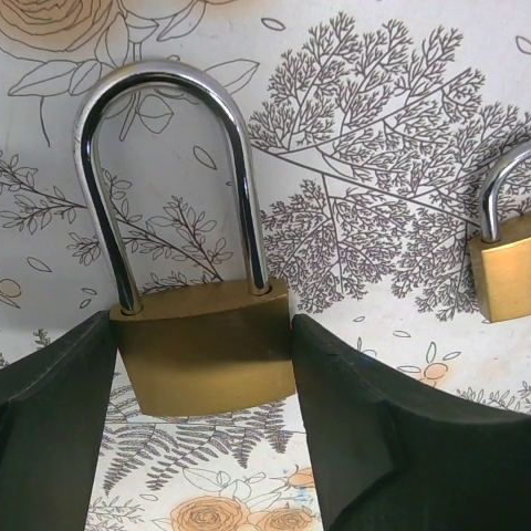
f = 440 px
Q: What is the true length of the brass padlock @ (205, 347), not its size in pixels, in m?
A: 0.108 metres.
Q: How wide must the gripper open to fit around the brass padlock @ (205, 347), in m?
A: 0.047 metres.
